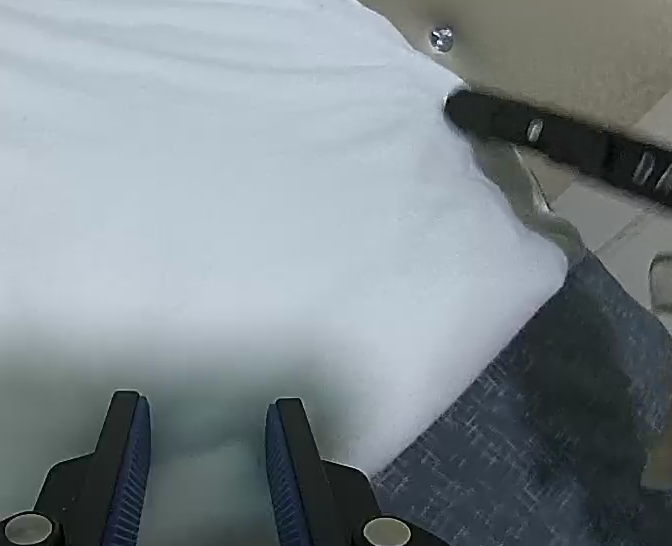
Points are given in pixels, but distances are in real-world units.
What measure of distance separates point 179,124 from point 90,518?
12.8 cm

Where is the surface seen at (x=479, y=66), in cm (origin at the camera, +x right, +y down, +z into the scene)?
(11.5, -15.4, 44.6)

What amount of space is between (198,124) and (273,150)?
2.4cm

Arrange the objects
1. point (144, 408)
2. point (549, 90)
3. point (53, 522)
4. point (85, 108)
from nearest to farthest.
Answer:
point (53, 522) → point (144, 408) → point (85, 108) → point (549, 90)

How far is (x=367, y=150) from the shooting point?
0.641 ft

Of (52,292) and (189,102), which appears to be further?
(189,102)

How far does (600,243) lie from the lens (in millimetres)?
474

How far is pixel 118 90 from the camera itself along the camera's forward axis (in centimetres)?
17.6

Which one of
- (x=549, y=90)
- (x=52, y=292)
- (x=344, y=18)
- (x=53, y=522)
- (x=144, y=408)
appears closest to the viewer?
(x=53, y=522)

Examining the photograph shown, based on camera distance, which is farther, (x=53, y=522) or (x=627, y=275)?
(x=627, y=275)

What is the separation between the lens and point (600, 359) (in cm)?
37.9

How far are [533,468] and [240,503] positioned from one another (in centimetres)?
22.0

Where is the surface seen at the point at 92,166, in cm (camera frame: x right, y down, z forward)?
(-6.6, -2.9, 15.6)

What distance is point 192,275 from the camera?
149 mm

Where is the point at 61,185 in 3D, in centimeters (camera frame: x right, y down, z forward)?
(-7.2, -2.3, 14.9)

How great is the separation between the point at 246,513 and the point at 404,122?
136mm

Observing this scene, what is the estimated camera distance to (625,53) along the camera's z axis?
0.387 metres

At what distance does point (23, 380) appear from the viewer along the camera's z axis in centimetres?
11.9

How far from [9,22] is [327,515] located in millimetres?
189

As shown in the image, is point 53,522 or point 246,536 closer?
point 53,522

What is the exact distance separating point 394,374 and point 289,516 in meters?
0.070

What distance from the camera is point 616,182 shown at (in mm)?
148

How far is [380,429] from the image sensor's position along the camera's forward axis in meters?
0.149
